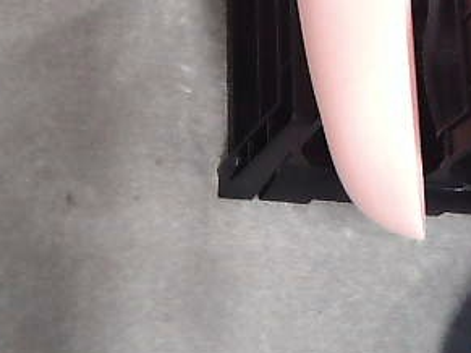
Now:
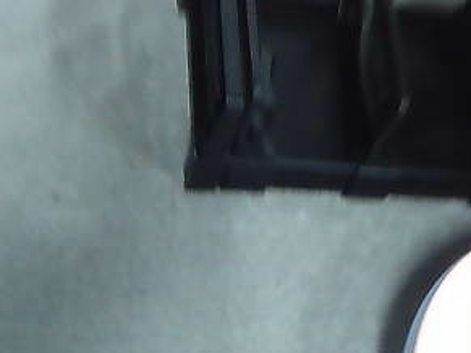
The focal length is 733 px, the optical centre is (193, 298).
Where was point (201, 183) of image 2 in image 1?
[238, 193]
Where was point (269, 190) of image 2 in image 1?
[314, 203]
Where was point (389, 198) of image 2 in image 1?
[444, 216]
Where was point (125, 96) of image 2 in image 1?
[154, 79]
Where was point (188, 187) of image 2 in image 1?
[223, 194]
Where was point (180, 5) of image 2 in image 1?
out of view
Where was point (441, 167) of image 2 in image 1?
out of view
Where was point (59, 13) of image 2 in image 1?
out of view
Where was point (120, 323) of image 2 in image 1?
out of view
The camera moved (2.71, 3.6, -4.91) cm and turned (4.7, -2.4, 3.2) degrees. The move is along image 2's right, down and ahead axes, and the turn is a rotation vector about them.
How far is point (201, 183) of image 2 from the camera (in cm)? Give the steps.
Same point in image 1: (238, 193)
Lens distortion: small
Without the rotation = (238, 193) rotated by (-4.7, 2.4, -3.2) degrees = (264, 250)
Parallax in y = 250 - 183 = 67 px
Pixels from centre = 250 - 298 = -48 px
Depth = (focal length * move down - pixels from centre * move ahead) / parallax = (733 * 3.6 - (-48) * (-4.91)) / 67 = (2638.8 - 235.68) / 67 = 2403.12 / 67 = 35.9 cm
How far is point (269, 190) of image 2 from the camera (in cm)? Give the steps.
Same point in image 1: (314, 203)
Lens distortion: small
Without the rotation = (314, 203) rotated by (-4.7, 2.4, -3.2) degrees = (341, 256)
Parallax in x = 341 - 269 = 72 px
Pixels from centre = 341 - 193 = 148 px
Depth = (focal length * move right - pixels from centre * move ahead) / parallax = (733 * 2.71 - 148 * (-4.91)) / 72 = (1986.43 - (-726.68)) / 72 = 2713.11 / 72 = 37.7 cm
